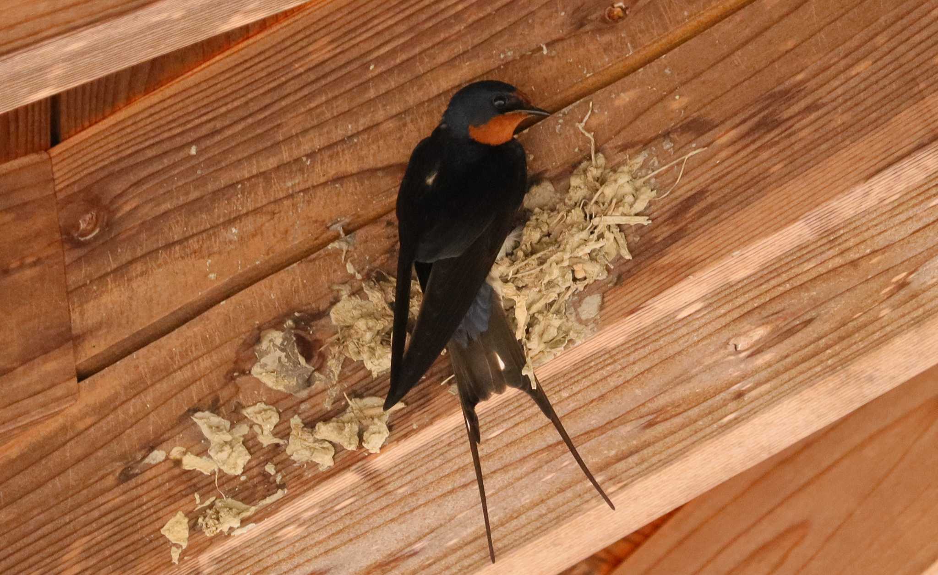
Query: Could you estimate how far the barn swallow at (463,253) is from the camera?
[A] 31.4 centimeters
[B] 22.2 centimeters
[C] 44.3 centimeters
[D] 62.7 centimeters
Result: C
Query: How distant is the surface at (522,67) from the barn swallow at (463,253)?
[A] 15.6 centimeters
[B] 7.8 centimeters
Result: B
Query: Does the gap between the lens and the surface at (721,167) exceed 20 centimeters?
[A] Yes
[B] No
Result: A
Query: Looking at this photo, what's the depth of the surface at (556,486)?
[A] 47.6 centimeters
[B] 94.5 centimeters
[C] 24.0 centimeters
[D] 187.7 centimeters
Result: A
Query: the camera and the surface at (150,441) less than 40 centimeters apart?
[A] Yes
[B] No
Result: B
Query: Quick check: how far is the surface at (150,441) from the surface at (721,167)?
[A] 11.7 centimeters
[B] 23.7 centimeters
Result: B
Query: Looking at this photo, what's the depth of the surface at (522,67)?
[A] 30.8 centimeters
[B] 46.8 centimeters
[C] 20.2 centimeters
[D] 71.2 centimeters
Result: B
